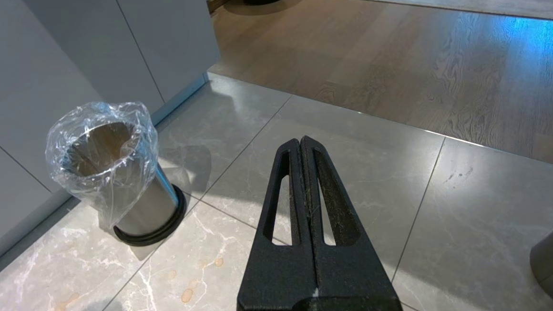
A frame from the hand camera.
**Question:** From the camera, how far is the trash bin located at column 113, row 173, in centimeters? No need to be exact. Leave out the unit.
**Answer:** 68

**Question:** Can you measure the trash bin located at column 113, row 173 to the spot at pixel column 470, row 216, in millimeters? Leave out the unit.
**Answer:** 905

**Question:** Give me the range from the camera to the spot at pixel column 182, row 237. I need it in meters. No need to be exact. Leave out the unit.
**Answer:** 0.87

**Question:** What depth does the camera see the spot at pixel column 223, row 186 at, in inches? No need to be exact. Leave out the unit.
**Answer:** 39

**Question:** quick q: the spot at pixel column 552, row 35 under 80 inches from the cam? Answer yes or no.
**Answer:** yes

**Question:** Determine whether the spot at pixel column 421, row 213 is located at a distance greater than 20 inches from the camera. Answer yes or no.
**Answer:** yes

